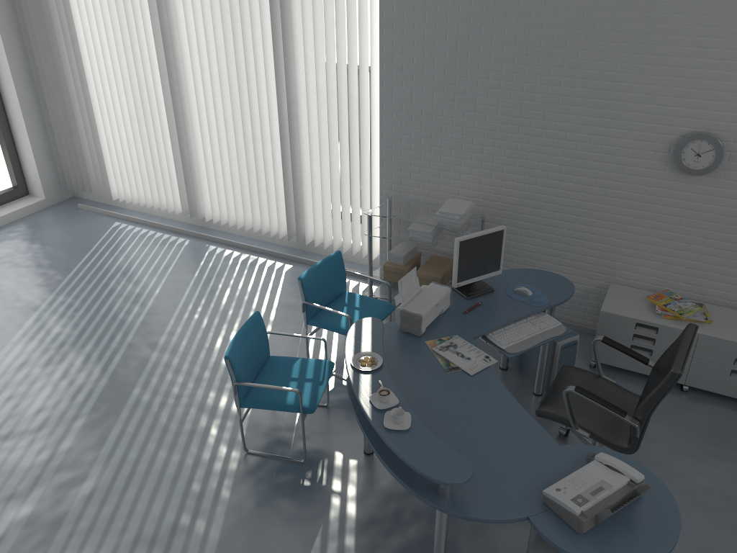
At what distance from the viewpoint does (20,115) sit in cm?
680

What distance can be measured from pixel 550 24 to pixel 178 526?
377 cm

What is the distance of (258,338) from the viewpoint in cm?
392

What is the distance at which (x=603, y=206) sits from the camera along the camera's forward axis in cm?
451

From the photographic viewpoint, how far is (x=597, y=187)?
4.47 meters

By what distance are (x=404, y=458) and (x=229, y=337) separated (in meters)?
2.67

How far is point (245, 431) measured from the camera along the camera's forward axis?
4.04 metres

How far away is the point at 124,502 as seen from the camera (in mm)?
3550

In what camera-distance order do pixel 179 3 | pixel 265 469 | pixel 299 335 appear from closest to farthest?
pixel 265 469, pixel 299 335, pixel 179 3

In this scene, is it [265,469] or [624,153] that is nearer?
[265,469]

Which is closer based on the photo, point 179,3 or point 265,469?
point 265,469

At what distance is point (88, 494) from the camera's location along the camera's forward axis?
3605 millimetres

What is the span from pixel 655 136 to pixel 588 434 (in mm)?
2028

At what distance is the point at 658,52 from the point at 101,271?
490cm

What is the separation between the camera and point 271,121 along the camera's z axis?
18.3ft

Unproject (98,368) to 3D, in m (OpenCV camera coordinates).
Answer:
(-1.96, 0.67, 4.63)

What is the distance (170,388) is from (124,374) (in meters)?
0.41

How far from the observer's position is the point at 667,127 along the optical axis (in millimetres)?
4094

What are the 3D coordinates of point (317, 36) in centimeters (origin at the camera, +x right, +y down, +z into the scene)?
(-41, -190, 504)

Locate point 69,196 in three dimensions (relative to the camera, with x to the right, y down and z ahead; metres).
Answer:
(-3.52, -0.94, 7.52)

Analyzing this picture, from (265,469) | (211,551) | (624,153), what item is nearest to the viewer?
(211,551)

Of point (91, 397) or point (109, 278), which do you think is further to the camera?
point (109, 278)

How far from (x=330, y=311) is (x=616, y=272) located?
2126 mm
